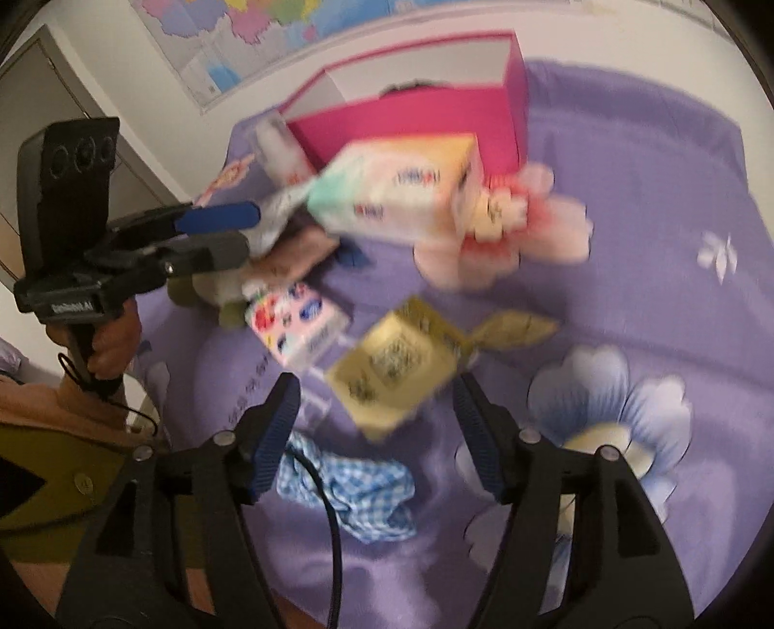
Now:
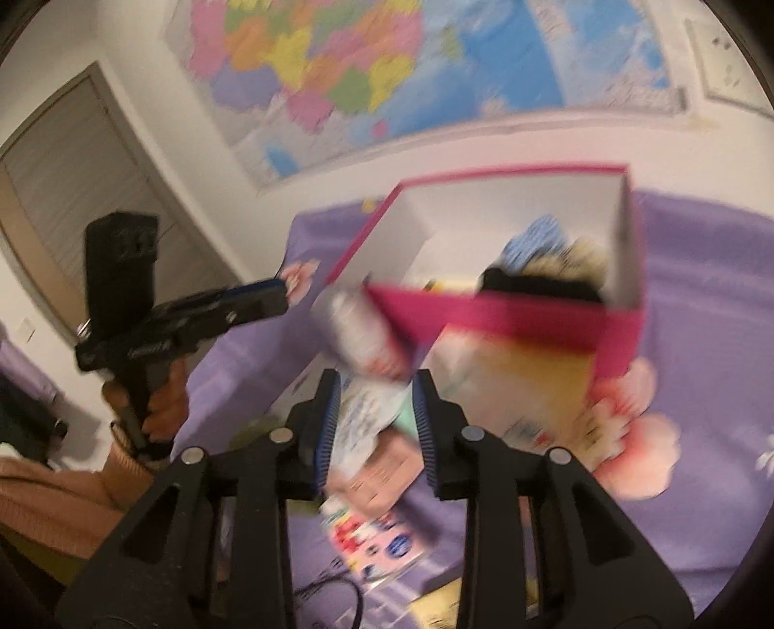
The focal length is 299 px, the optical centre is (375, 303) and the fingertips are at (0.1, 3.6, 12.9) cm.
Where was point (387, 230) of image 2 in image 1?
[310, 101]
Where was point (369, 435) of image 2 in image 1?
[282, 218]
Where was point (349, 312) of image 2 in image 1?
[270, 133]
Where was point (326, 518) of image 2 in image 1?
[248, 305]
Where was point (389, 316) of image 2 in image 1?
[306, 146]
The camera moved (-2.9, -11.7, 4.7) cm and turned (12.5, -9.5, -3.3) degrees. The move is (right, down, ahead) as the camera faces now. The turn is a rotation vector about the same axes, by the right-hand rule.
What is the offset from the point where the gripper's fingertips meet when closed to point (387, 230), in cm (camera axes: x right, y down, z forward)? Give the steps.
In image 1: (310, 101)
Lens distortion: too large to triangulate
Depth ≈ 36.2 cm
Right of the camera ≈ 1.5 cm
Down from the camera ≈ -9.1 cm
From the fingertips = (right, down, depth) − fingertips = (1.5, -9.1, 36.2) − (0.1, 3.6, 12.9) = (1.4, -12.7, 23.3) cm
Between the fingers? no
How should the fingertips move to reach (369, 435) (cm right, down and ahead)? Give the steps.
In image 1: (282, 218)
Lens distortion: too large to triangulate
Depth ≈ 19.7 cm
Right of the camera ≈ -0.4 cm
Down from the camera ≈ 9.4 cm
From the fingertips = (right, down, depth) − fingertips = (-0.4, 9.4, 19.7) − (0.1, 3.6, 12.9) = (-0.5, 5.8, 6.8) cm
Between the fingers? no
